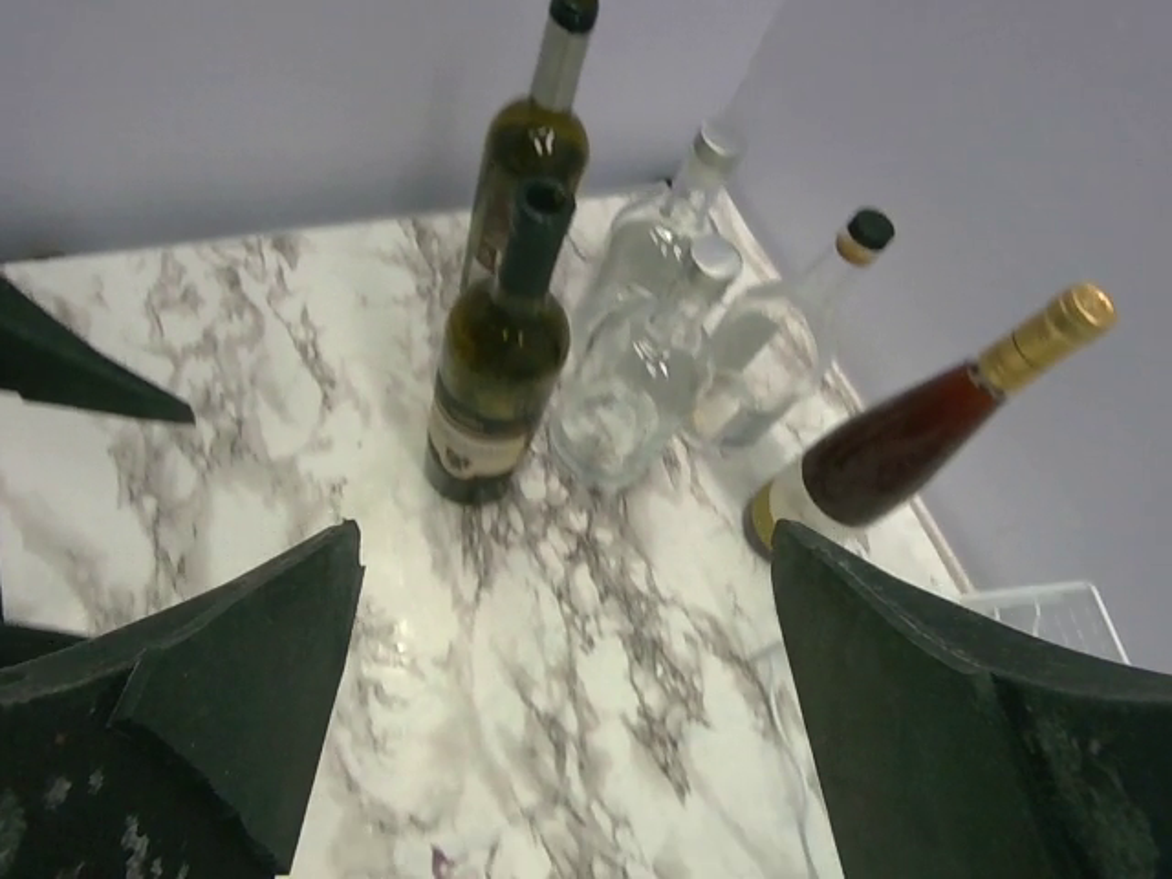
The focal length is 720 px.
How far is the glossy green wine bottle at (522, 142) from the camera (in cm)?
49.2
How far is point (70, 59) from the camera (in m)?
0.47
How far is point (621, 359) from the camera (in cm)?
50.1
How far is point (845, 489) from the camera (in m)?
0.50
